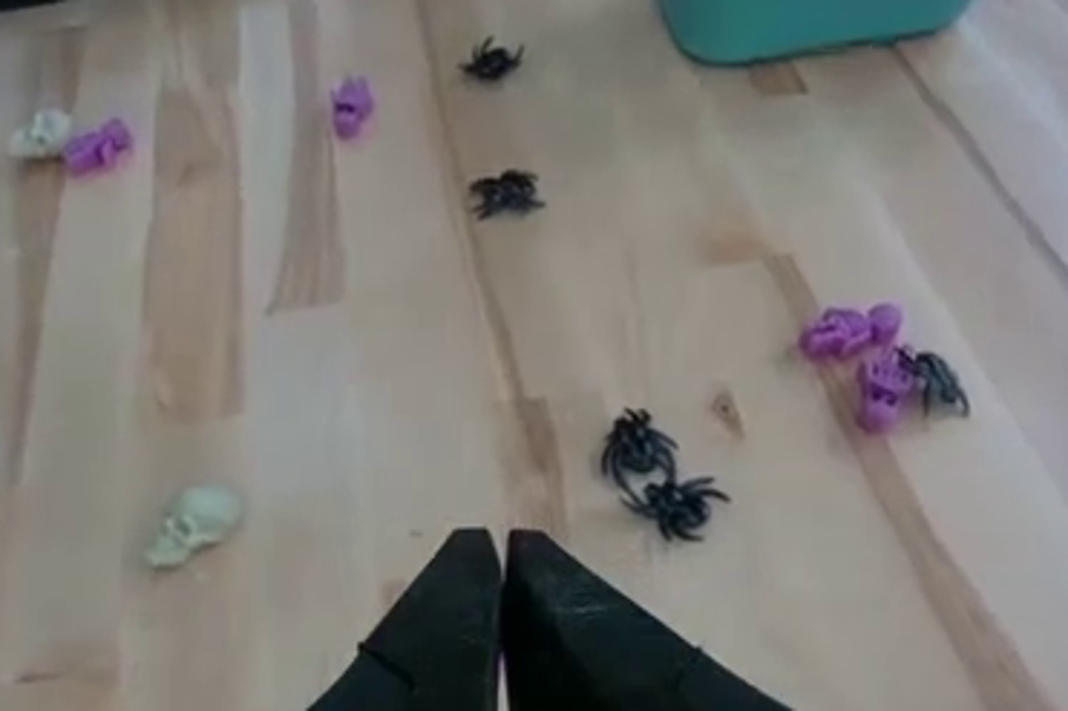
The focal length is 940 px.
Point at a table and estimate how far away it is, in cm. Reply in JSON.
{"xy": [234, 289], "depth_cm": 39.1}
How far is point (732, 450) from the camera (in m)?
0.317
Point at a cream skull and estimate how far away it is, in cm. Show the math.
Pixel: (197, 522)
Opposite edges: (144, 549), (236, 496)
Size in pixels = √((236 − 144)² + (549 − 496)²) = 106 px
Real size ≈ 3.8 cm
Depth = focal length × real size ÷ size in pixels = 940 × 3.8 ÷ 106 = 33.7 cm
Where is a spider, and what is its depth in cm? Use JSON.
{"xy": [934, 381], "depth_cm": 31.4}
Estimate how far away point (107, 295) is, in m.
0.397
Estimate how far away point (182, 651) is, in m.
0.298
